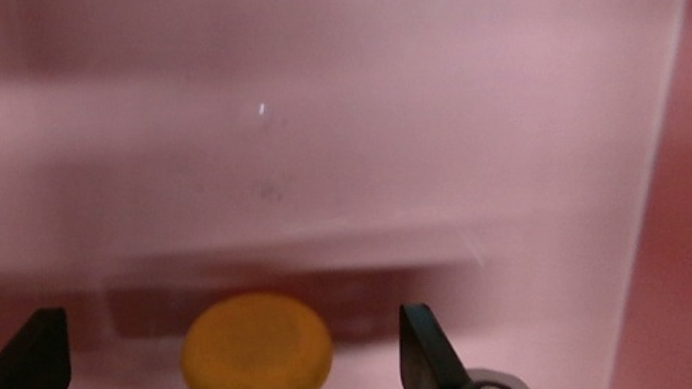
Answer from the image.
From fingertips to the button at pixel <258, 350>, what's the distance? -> 25 millimetres
